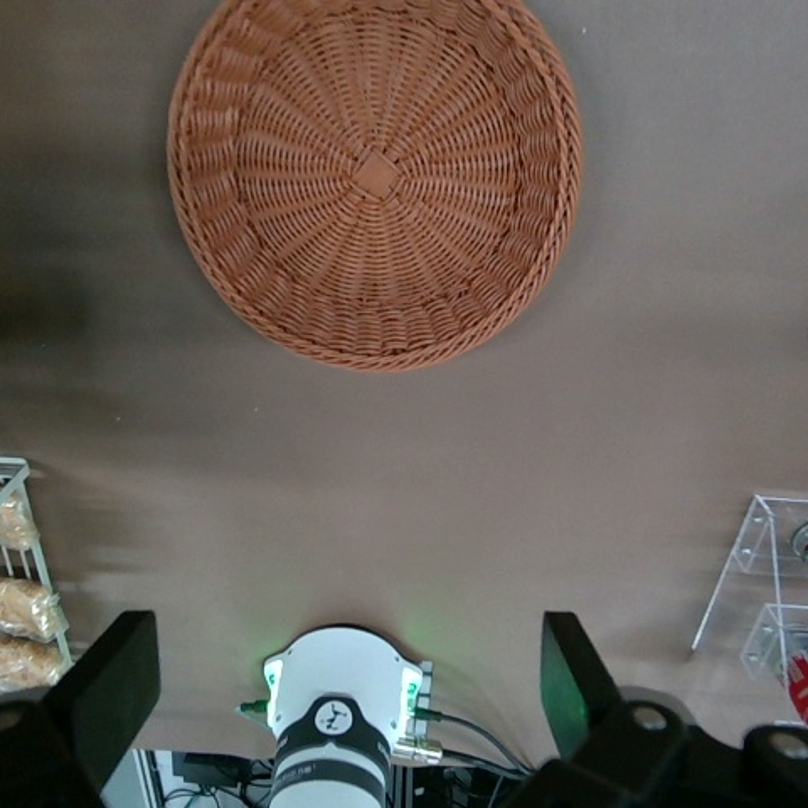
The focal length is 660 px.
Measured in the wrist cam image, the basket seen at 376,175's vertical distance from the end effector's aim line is 17.6 centimetres up.
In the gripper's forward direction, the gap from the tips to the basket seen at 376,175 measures 37.6 centimetres.
